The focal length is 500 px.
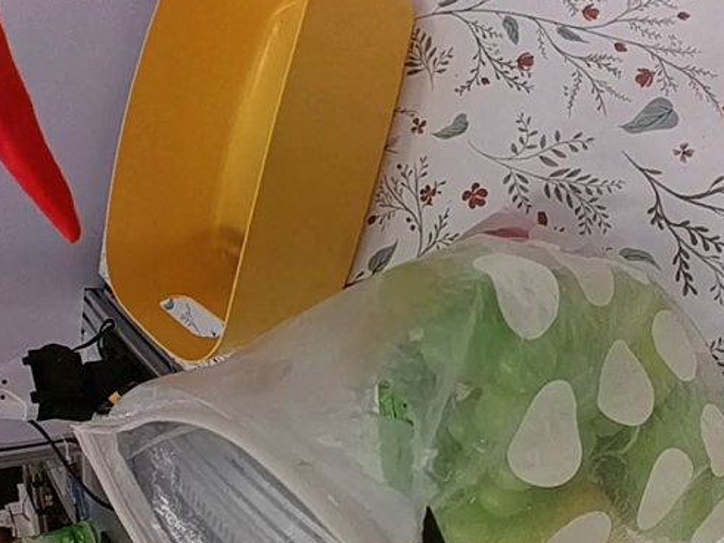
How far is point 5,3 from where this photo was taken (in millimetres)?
493

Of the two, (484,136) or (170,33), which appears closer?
(484,136)

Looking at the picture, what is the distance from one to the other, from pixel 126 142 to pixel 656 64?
399 millimetres

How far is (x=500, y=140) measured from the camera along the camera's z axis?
29.9 cm

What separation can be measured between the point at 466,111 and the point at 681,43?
0.145 m

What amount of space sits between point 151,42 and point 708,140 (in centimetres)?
41.2

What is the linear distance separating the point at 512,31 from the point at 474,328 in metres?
0.251

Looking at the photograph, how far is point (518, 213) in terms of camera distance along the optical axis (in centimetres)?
29.2

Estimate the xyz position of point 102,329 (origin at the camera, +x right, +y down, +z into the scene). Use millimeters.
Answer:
(-388, 87, 681)

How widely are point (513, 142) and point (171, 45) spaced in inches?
11.64

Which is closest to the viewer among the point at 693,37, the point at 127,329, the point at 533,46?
the point at 693,37

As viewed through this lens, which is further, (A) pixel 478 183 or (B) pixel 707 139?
(A) pixel 478 183

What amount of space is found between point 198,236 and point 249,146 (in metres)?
0.097

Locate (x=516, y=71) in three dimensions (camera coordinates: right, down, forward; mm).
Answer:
(97, -127, 291)

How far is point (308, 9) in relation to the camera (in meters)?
0.246

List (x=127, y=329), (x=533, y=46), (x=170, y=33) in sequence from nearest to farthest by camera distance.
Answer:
(x=533, y=46) → (x=170, y=33) → (x=127, y=329)

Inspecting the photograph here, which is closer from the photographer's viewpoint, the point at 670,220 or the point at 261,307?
the point at 670,220

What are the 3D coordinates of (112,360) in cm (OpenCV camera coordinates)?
(-32.8, 11.6, 60.0)

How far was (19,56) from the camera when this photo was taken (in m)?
0.540

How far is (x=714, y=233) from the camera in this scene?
0.218m

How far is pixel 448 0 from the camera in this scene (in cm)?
32.2

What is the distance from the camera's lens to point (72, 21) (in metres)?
0.575

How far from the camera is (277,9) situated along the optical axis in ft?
1.385
